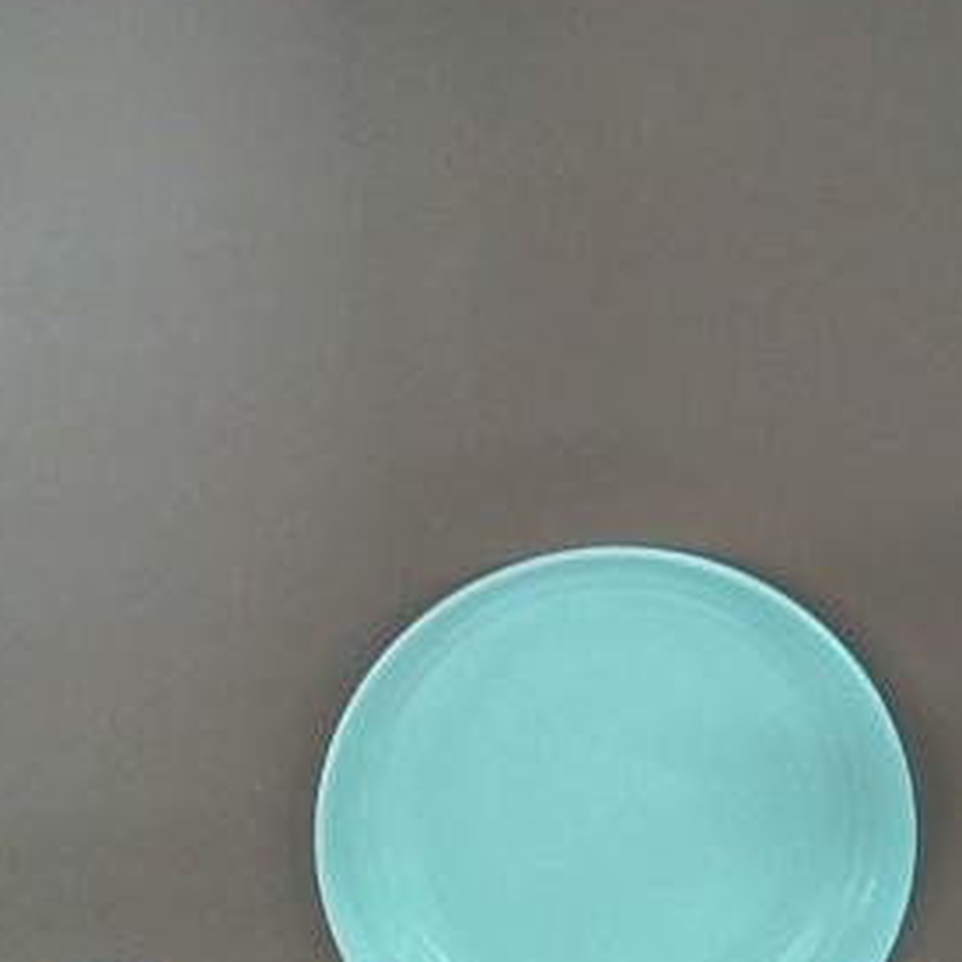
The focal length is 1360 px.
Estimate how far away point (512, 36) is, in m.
0.443
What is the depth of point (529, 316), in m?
0.453
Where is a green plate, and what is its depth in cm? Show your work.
Position in the image: (620, 834)
Endpoints: (320, 837), (914, 837)
Size in the image = 914 - 320 = 594 px
Physical size: about 20.0 cm
Depth = focal length * physical size / size in the image = 1360 * 20.0 / 594 = 45.8 cm
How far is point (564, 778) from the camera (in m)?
0.468
